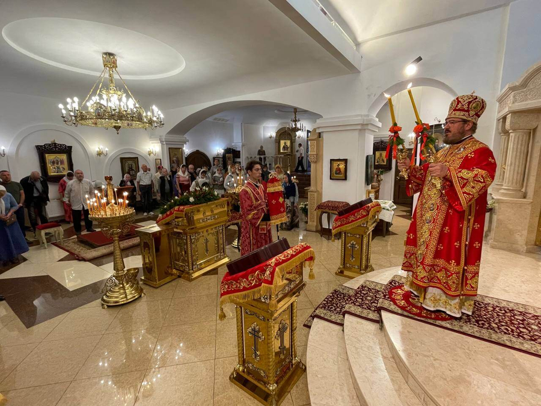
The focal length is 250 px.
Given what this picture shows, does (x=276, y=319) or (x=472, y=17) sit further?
(x=472, y=17)

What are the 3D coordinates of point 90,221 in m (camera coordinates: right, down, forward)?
(-5.57, 0.56, 7.61)

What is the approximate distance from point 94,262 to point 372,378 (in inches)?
228

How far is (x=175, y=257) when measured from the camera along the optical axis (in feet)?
15.2

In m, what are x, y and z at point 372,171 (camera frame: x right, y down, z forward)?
(3.02, -0.94, 7.29)

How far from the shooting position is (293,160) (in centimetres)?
1762

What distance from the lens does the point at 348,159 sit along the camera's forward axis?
6.76 metres

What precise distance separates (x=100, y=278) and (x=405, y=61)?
7.88 m

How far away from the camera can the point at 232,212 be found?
20.0ft

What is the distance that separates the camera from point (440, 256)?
91.7 inches

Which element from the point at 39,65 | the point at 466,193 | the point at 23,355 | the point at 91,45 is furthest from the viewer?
the point at 39,65

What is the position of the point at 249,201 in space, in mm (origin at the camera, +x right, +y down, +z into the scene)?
(-359, -21, 4258)

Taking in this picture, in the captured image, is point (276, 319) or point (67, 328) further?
point (67, 328)

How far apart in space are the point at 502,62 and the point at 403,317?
5248mm

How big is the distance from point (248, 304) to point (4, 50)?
796cm

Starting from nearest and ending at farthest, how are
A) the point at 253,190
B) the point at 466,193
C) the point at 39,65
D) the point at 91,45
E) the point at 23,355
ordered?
the point at 466,193 < the point at 23,355 < the point at 253,190 < the point at 91,45 < the point at 39,65

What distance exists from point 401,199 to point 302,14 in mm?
10326

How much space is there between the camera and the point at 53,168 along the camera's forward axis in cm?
899

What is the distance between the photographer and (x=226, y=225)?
17.7ft

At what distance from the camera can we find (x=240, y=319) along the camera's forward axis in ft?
7.48

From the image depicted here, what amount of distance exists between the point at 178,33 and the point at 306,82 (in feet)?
11.9

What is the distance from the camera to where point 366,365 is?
2.16m

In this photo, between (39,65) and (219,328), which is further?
(39,65)
